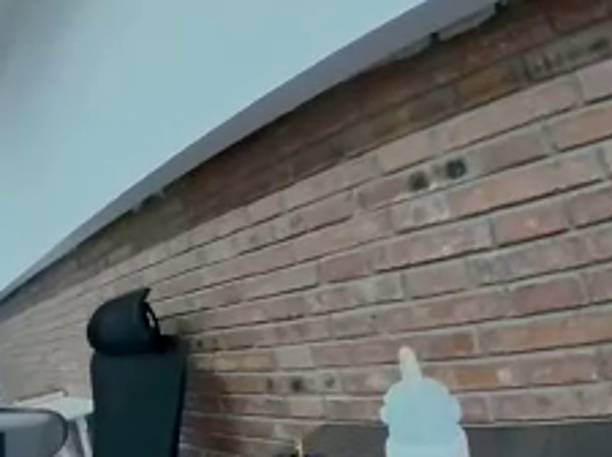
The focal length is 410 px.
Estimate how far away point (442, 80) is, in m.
0.664
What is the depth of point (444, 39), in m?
0.651
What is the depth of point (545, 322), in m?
0.588
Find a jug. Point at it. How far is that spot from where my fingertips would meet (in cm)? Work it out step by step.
Where the fingertips would meet: at (282, 448), depth ≈ 10.7 cm
Jug: at (425, 428), depth ≈ 37.4 cm
Ahead = object depth - fingertip depth = 37.4 - 10.7 = 26.7 cm
Right of the fingertips ≈ 12.1 cm
Down from the fingertips ≈ 11.5 cm
Distance = sqrt(ahead^2 + right^2 + down^2) = sqrt(26.7^2 + 12.1^2 + 11.5^2) = 31.5 cm
